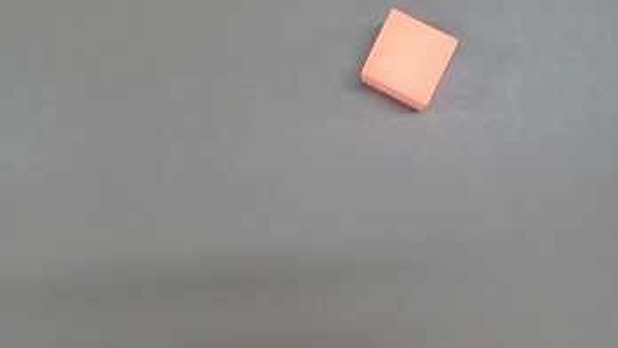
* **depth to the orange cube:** 0.57 meters
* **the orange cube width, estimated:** 0.06 meters
